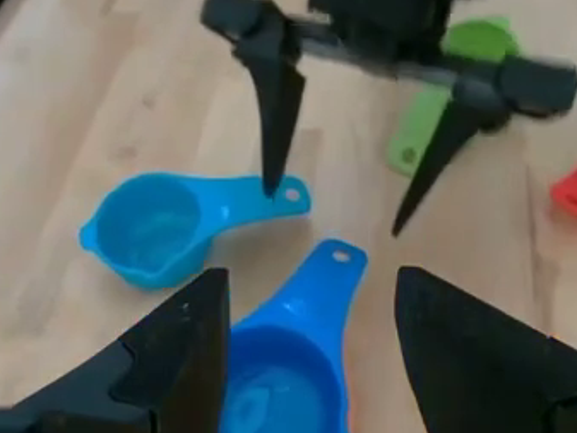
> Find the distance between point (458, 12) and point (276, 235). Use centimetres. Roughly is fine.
26 centimetres
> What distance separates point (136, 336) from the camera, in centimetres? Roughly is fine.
7 centimetres
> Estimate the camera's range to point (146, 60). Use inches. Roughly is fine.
19 inches
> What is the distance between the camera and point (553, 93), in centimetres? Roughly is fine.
24 centimetres
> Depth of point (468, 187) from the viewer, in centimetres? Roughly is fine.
38 centimetres
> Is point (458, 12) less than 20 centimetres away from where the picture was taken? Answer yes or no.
no
